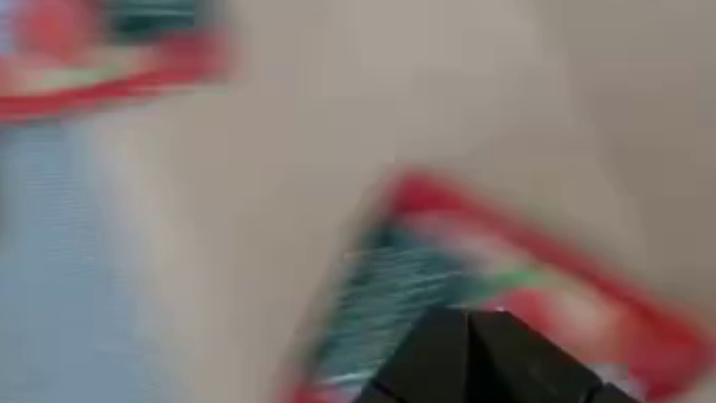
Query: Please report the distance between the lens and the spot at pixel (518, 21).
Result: Depth: 14.7 cm.
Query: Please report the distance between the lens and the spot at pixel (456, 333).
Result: Depth: 9.1 cm.
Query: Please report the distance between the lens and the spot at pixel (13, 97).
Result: Depth: 18.3 cm.
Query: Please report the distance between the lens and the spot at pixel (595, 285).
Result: Depth: 14.6 cm.
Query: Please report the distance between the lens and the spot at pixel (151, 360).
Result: Depth: 18.0 cm.
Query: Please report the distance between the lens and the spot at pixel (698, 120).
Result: Depth: 13.8 cm.
